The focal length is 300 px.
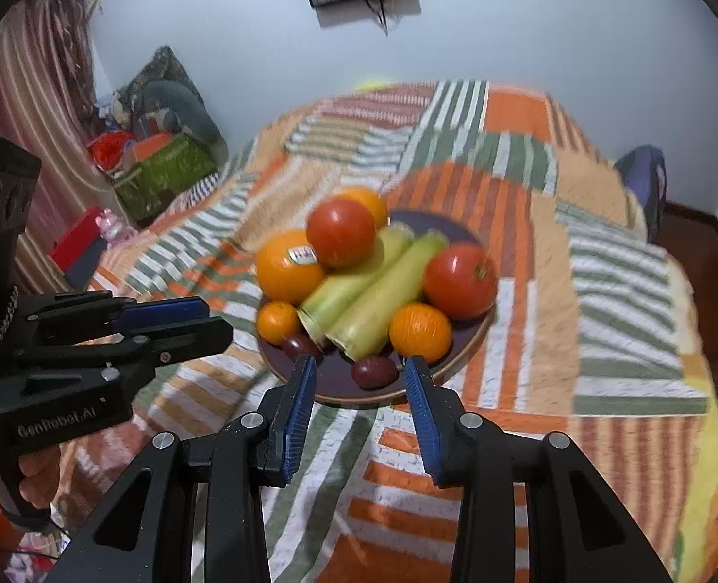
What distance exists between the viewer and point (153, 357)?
0.099 metres

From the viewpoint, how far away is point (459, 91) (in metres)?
0.460

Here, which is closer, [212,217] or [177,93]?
[212,217]

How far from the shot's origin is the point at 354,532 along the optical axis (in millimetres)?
121

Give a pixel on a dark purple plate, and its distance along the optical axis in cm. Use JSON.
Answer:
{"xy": [338, 387], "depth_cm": 18.5}

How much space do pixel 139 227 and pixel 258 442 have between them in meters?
1.849

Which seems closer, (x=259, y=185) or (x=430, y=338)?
(x=430, y=338)

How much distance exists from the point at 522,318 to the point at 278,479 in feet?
0.600

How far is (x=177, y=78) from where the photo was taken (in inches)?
41.11

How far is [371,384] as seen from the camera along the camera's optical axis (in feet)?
0.566

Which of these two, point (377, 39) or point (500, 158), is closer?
point (500, 158)

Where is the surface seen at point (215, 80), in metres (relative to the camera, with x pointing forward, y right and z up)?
(1.108, -0.723, 1.062)

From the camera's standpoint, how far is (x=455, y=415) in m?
0.082

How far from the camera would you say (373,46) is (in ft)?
2.976

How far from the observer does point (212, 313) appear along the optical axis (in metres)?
0.271

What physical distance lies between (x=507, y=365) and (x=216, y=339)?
0.548ft

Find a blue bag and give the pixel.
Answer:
[644,184]

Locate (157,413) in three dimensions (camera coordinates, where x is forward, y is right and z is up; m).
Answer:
(0.200, -0.173, -0.105)

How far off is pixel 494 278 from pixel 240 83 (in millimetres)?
1528
